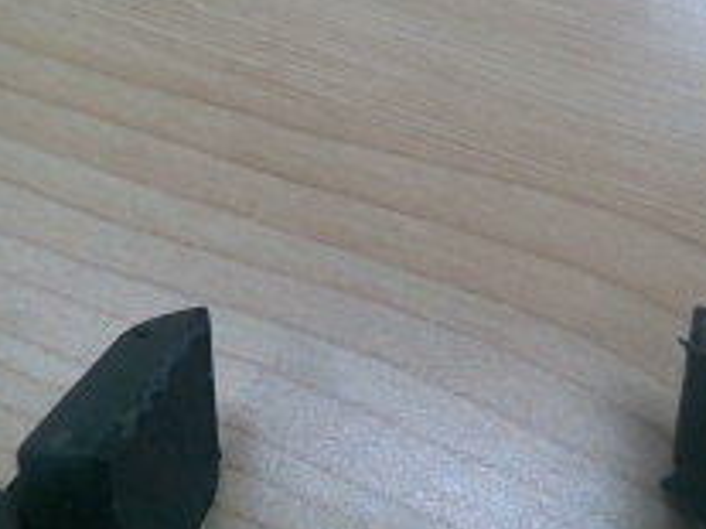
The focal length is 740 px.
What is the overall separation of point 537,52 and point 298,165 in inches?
2.14

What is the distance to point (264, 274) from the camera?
0.124 metres

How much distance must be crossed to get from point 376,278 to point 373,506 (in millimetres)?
38

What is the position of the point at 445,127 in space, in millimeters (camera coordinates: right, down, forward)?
(17, -25, 140)

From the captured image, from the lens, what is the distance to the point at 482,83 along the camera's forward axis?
0.146 metres

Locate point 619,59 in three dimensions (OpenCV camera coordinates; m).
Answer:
(0.053, -0.041, 0.148)

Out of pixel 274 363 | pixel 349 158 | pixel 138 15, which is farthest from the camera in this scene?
pixel 138 15

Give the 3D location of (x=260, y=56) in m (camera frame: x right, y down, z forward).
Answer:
(-0.018, -0.041, 0.153)

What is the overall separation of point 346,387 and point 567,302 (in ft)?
0.126

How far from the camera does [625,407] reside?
10.7 centimetres

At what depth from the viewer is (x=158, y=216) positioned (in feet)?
0.430

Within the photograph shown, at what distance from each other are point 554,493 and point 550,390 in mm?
16

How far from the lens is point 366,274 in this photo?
0.403 feet

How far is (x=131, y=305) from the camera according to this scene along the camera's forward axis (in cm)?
12.2

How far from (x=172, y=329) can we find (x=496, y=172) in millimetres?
70

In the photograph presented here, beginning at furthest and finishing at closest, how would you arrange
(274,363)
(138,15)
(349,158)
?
(138,15), (349,158), (274,363)

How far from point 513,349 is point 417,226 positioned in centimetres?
2.8

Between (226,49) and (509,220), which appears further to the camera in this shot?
(226,49)

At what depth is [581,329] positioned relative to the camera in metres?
0.115

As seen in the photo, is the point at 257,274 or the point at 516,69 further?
the point at 516,69

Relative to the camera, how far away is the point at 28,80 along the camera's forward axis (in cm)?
15.1

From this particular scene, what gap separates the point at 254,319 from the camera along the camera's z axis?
0.119 meters
